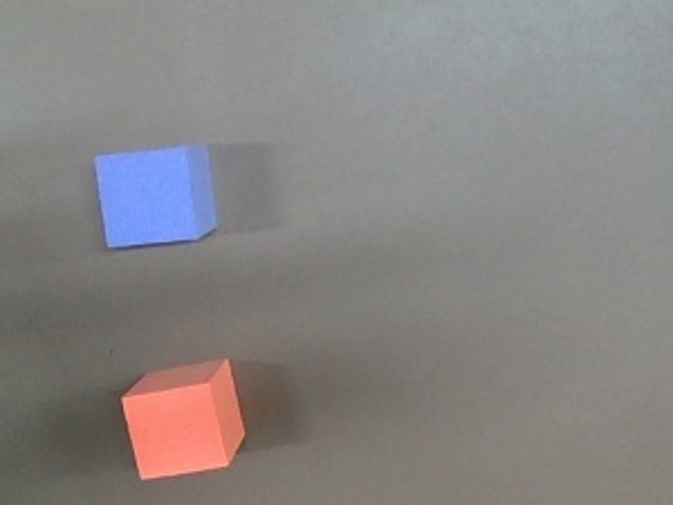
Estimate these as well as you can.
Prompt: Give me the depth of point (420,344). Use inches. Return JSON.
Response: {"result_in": 25.0}

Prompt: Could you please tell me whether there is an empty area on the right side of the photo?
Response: Yes, there is.

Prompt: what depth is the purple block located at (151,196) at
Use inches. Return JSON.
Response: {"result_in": 22.6}

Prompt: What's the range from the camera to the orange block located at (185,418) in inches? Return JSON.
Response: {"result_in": 23.5}

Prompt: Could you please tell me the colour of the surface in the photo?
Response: The surface is grey.

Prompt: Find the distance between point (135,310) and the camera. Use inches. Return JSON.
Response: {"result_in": 25.7}

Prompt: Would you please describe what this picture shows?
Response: The picture shows a blue cube and a coral-red cube resting on a plain grey surface, each casting a soft shadow to its right.

